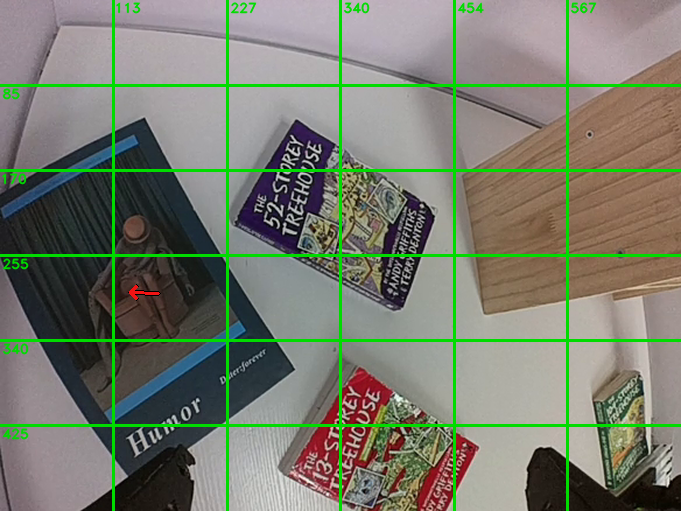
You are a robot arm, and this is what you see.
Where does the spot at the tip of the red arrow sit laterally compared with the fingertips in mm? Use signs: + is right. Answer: -192
